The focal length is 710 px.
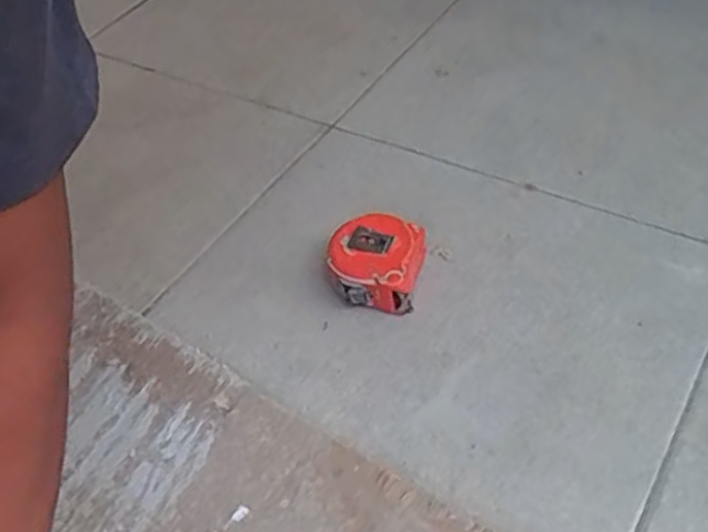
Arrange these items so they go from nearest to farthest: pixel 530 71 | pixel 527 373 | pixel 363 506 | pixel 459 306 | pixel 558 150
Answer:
pixel 363 506 < pixel 527 373 < pixel 459 306 < pixel 558 150 < pixel 530 71

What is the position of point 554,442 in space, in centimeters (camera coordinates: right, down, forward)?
(13.2, 11.6, 46.2)

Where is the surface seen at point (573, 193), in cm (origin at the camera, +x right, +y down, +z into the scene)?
(19.3, -6.4, 61.9)

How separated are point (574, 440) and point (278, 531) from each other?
19.8cm

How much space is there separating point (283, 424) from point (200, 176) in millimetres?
322

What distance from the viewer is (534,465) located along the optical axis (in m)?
0.45

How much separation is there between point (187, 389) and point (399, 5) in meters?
0.59

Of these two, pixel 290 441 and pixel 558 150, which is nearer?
pixel 290 441

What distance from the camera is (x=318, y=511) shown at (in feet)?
1.47

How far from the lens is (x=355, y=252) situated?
21.71 inches

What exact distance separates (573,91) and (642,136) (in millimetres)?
98

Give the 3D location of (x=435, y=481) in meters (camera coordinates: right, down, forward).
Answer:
(0.053, 0.139, 0.457)

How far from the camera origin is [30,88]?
28.0 centimetres

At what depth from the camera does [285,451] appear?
1.568 ft

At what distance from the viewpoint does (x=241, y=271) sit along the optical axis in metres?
0.61

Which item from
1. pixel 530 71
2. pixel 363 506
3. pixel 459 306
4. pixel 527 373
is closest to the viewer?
pixel 363 506

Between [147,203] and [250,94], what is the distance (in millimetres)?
188

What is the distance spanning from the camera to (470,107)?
2.380ft

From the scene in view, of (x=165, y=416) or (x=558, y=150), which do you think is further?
(x=558, y=150)

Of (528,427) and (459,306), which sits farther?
(459,306)

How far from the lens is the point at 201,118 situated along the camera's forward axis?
805 millimetres

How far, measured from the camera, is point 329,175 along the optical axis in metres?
0.68

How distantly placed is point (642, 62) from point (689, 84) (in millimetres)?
55
